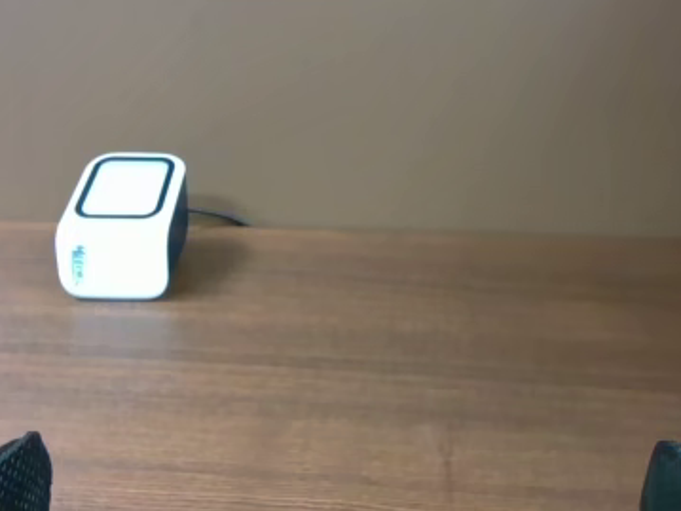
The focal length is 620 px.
1. Distance from camera to the surface at [243, 325]: does it exceed 100 centimeters? True or false?
False.
2. Of the two, the surface at [120, 175] and the surface at [651, 384], which is closest to the camera?
The surface at [651, 384].
3. How far away from the viewer does the surface at [260, 54] sit? Roughly is fine.
Around 58 centimeters.
4. Is the surface at [570, 340] or the surface at [346, 246] the nearer one?
The surface at [570, 340].
5. Give me the depth of the surface at [579, 35]. Roughly is fine.
Around 56 centimeters.
